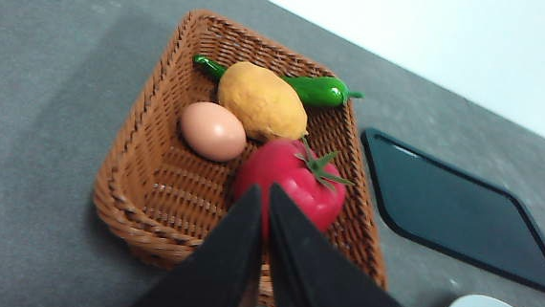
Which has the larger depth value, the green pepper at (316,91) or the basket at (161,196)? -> The green pepper is more distant.
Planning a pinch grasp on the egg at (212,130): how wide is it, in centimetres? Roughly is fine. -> It's about 6 centimetres across.
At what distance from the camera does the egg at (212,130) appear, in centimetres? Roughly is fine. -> It's roughly 35 centimetres from the lens.
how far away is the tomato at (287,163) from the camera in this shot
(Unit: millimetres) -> Maybe 304 millimetres.
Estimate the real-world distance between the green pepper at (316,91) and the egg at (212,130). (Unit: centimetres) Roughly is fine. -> Best guess: 14 centimetres.
